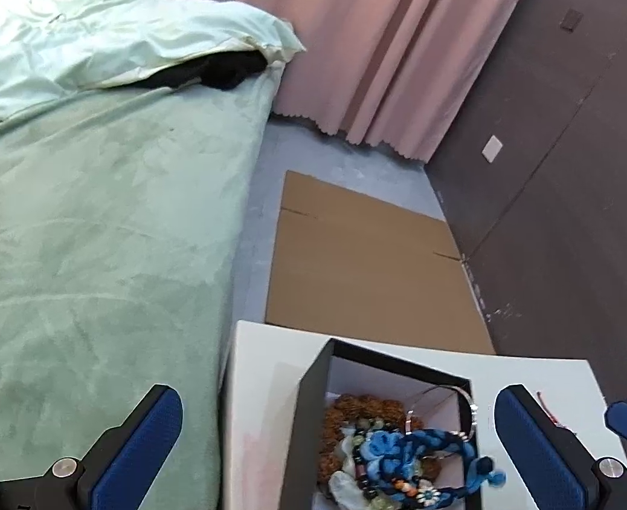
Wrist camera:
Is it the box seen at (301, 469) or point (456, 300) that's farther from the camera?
point (456, 300)
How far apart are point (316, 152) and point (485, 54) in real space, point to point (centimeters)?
86.6
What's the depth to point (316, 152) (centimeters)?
150.5
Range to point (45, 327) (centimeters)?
20.3
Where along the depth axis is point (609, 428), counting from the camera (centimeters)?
14.7
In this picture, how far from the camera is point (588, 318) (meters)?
0.707
